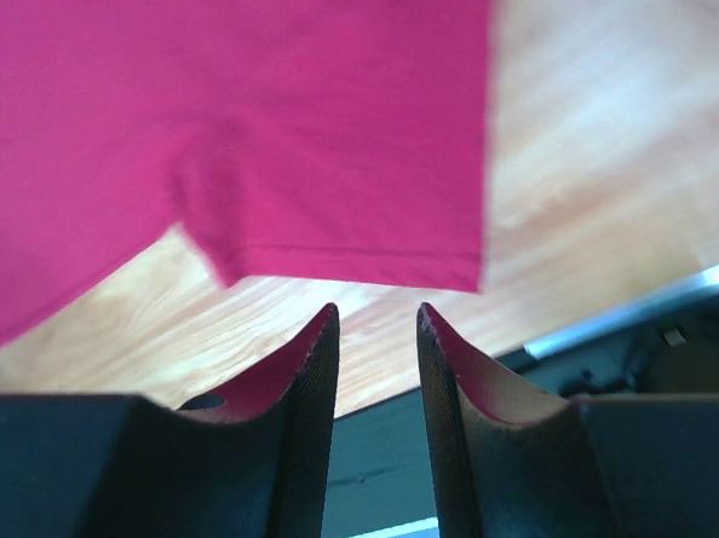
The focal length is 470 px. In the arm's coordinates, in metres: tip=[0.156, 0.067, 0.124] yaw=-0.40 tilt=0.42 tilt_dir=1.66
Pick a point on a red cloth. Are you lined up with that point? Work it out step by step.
Red cloth: pixel (288, 110)
Going straight down, the gripper lands at: (424, 195)
Error right in the picture ≈ -0.071 m
Error up in the picture ≈ 0.042 m
Picture right, in the arm's axes = (cos(yaw), sin(yaw)) = (cos(-0.40), sin(-0.40)) = (0.921, -0.389)
Picture up, in the arm's axes = (-sin(yaw), cos(yaw)) = (0.389, 0.921)
Move = error right × picture right + error up × picture up = -0.071 × (0.921, -0.389) + 0.042 × (0.389, 0.921) = (-0.049, 0.066) m
Target = tip + move = (0.156, 0.067) + (-0.049, 0.066) = (0.107, 0.133) m
Length of the move = √((-0.049)² + 0.066²) = 0.082 m
Lined up (within 0.02 m)? 0.082 ≥ 0.02, so no
